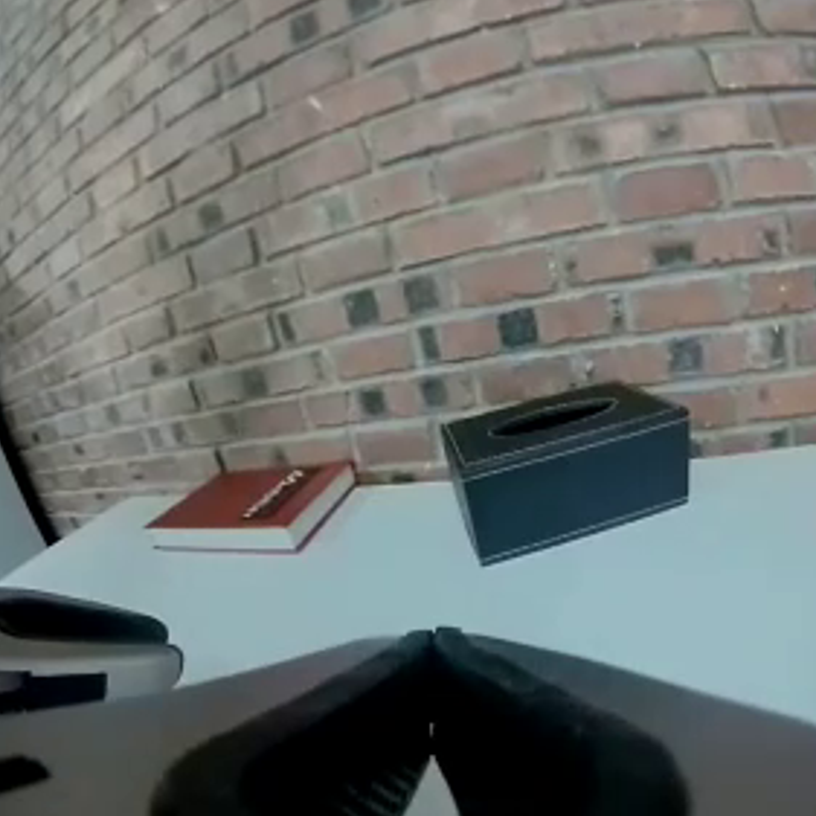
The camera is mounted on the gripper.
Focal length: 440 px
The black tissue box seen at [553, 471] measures 5.0 inches across.
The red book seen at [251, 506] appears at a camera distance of 19.2 inches.
